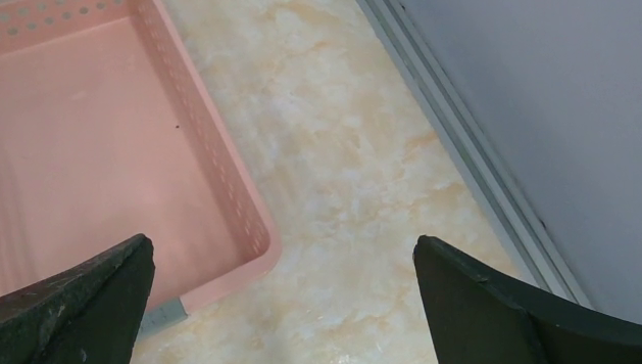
When you look at this photo, can you tell me which of the two, the spot at [217, 347] or the spot at [281, 110], is positioned farther away from the camera that took it? Answer in a sentence.

From the camera's viewpoint, the farther of the spot at [217, 347] and the spot at [281, 110] is the spot at [281, 110].

Work out how far the spot at [217, 347] is from the spot at [179, 122]. Answer in a sentence.

In the real scene, the spot at [217, 347] and the spot at [179, 122] are separated by 0.182 metres, point to point.

camera to the spot at [179, 122] distance pls
Answer in a sentence.

The estimated depth of the spot at [179, 122] from the camera is 0.364 metres.

